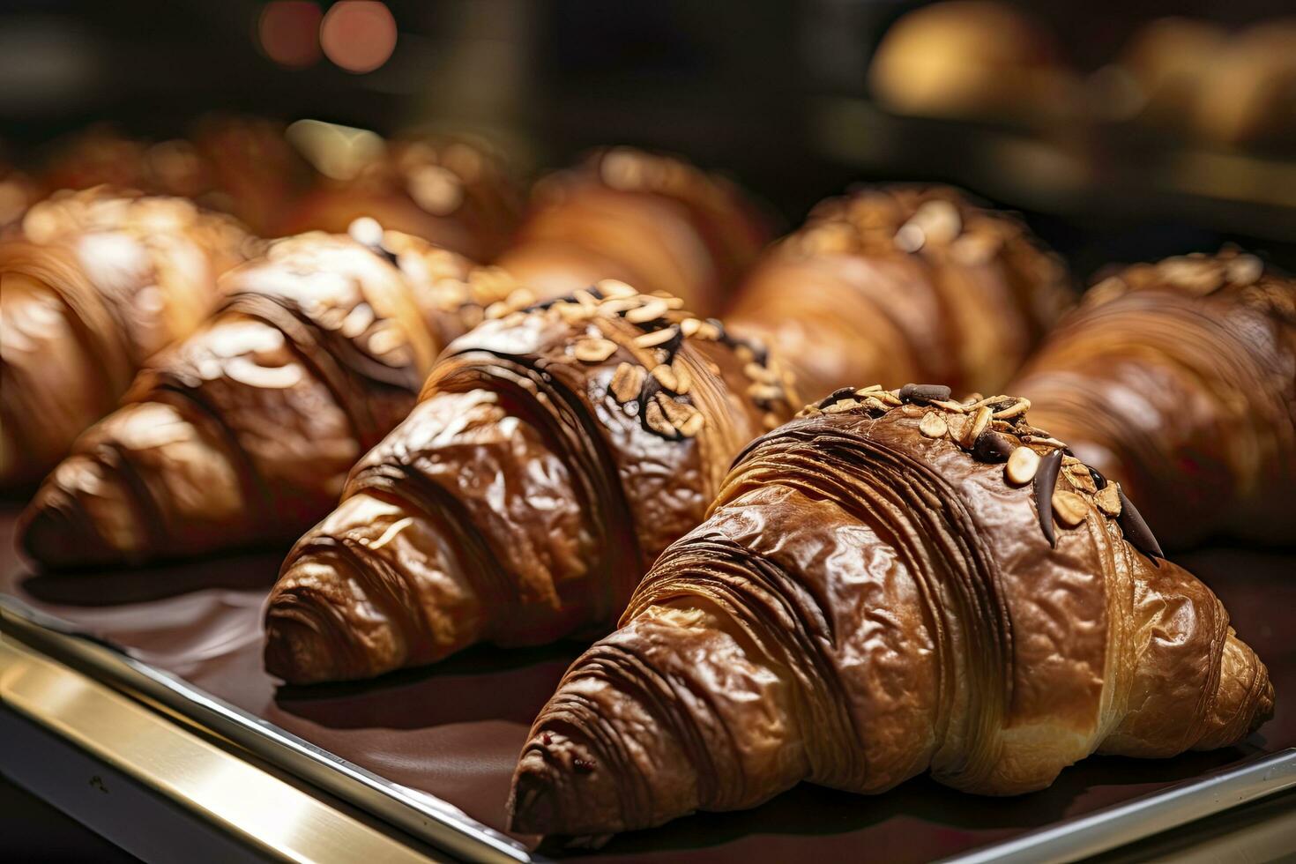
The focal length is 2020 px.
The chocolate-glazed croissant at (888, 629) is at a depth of 41 cm.
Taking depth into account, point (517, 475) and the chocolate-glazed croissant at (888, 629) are 12 cm apart.
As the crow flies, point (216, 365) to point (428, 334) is 6 cm.
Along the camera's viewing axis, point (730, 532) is 42 cm out.
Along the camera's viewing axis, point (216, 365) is 56 cm out.
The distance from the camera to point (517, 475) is 48 cm.
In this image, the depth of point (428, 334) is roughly 59 cm.
